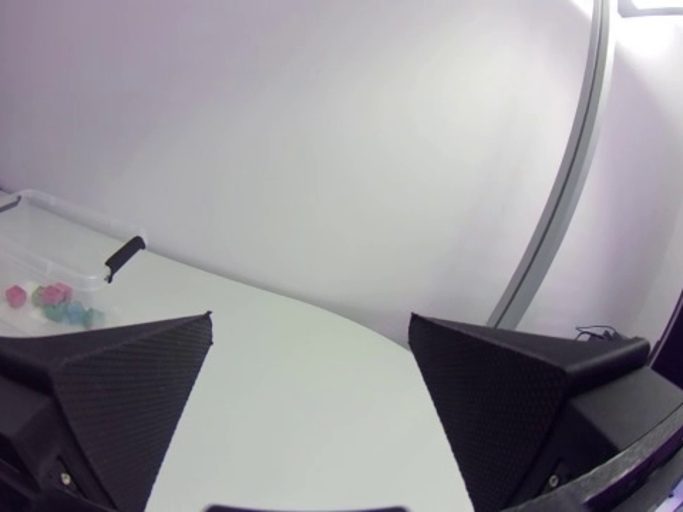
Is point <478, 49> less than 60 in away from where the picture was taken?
Yep.
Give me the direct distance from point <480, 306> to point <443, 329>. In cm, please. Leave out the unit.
94.9
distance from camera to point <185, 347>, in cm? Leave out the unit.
8.0
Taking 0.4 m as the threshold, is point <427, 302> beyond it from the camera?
Yep.
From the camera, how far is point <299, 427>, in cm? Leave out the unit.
44.8
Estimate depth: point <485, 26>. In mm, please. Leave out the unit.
617
